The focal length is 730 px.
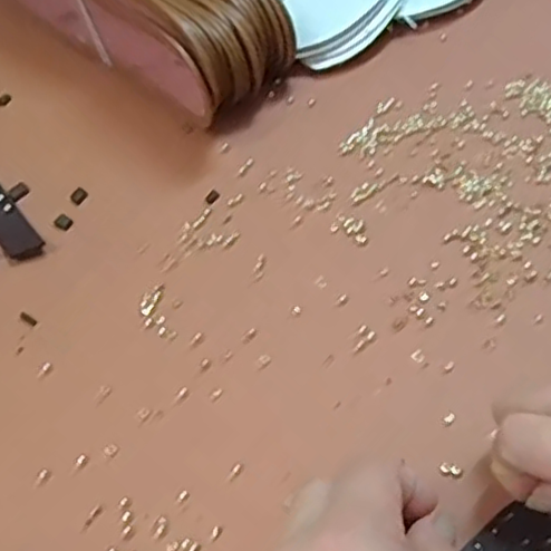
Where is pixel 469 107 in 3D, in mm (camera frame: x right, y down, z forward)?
(113, -96, 437)

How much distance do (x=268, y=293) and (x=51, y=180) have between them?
6.02 inches

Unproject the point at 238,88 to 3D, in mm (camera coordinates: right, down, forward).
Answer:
(-20, -104, 434)

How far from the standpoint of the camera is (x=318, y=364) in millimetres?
333

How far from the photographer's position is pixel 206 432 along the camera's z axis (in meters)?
0.313

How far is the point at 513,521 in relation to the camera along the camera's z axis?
0.889 ft

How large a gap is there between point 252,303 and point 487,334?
11.3 cm

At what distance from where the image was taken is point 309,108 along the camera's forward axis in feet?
1.485

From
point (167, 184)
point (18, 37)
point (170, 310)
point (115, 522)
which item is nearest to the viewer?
point (115, 522)

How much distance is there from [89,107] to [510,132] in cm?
25.2

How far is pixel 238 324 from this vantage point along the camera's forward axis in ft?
1.151

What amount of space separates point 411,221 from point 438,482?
0.487 ft

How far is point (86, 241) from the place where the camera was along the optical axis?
0.397m

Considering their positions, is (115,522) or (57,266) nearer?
(115,522)

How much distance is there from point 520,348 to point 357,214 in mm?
115

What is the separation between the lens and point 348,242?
38.1cm

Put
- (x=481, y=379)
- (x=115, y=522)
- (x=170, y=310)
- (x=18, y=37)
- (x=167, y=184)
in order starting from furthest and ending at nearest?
(x=18, y=37) → (x=167, y=184) → (x=170, y=310) → (x=481, y=379) → (x=115, y=522)

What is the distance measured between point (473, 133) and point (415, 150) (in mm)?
35

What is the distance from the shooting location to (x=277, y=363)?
33.5 cm

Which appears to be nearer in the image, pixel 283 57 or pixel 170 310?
pixel 170 310

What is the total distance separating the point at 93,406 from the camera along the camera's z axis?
327 millimetres

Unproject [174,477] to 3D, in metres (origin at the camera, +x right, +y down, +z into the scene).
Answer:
(-0.042, 0.085, 0.300)

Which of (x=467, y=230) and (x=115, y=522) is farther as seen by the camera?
(x=467, y=230)
